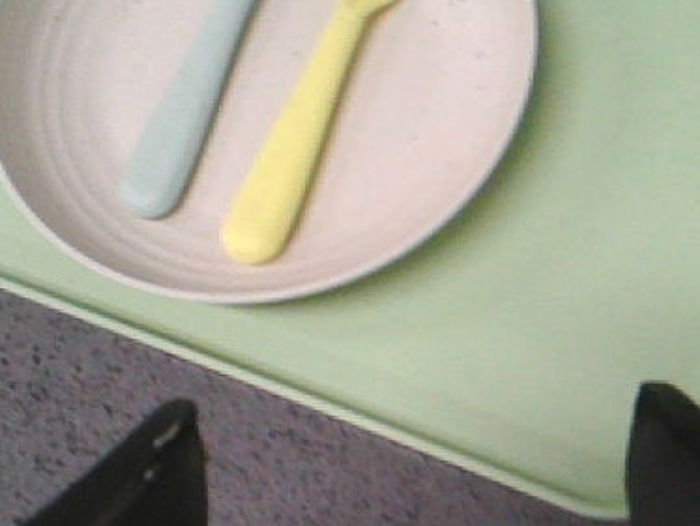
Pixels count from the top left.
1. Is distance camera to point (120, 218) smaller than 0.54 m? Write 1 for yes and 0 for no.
1
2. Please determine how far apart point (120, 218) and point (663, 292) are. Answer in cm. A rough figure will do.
19 cm.
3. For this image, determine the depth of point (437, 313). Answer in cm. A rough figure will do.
31 cm.
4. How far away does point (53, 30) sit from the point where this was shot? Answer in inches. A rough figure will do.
14 in.
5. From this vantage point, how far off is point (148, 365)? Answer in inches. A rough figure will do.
13 in.
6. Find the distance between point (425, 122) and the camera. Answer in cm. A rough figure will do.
33 cm.
